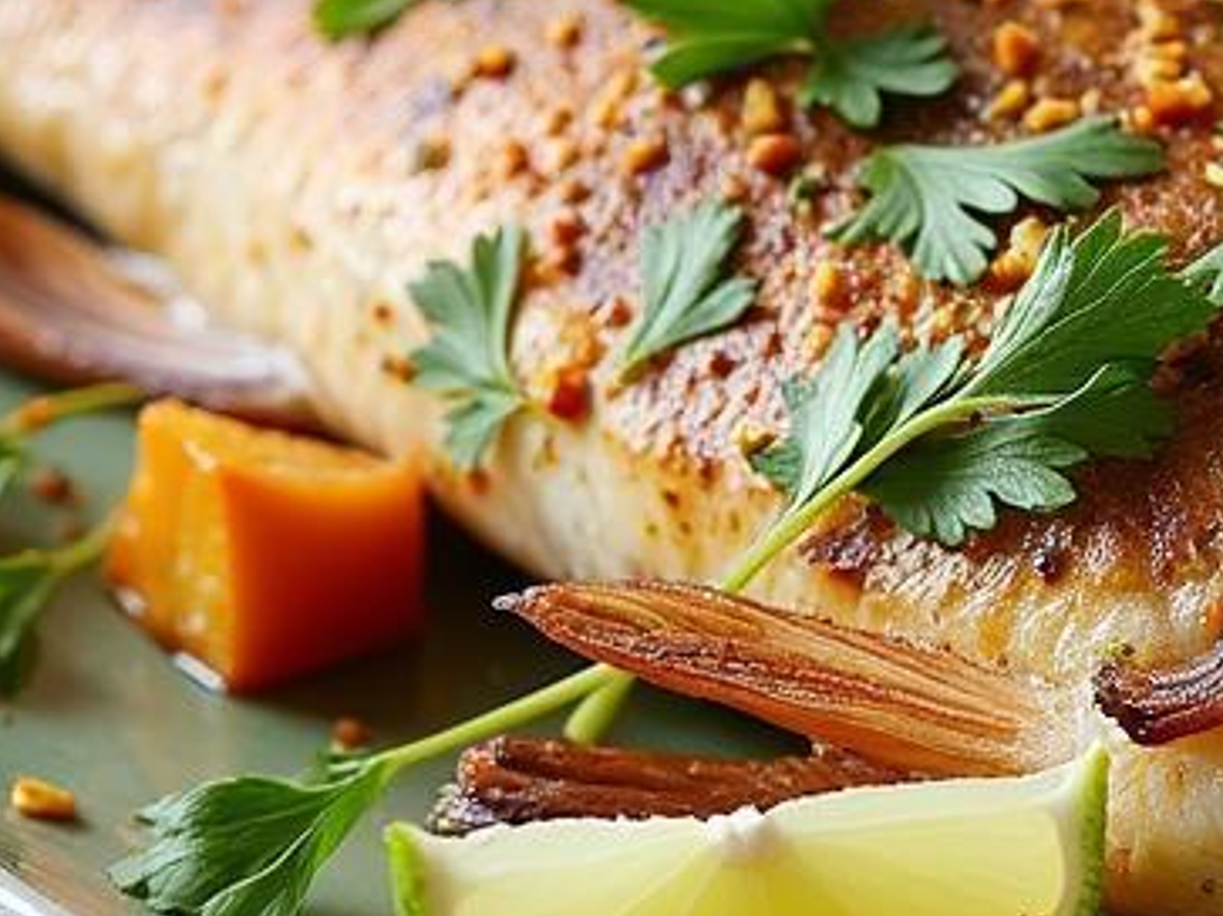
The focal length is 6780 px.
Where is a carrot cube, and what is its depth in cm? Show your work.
Location: (264, 547)
Opposite edges: (116, 510), (426, 591)
Apparent span = √((426 - 116)² + (591 - 510)²) = 320 px
True span ≈ 2.7 cm
Distance from the camera = focal length · true span / apparent span = 6780 · 2.7 / 320 = 57.2 cm
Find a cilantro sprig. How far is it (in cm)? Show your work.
Location: (985, 402)
Opposite edges: (729, 574), (1204, 291)
Apparent span = √((1204 - 729)² + (574 - 291)²) = 553 px
True span ≈ 4.4 cm
Distance from the camera = focal length · true span / apparent span = 6780 · 4.4 / 553 = 53.9 cm
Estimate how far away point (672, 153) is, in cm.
58.9
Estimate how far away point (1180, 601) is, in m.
0.535
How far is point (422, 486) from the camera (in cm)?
59.5
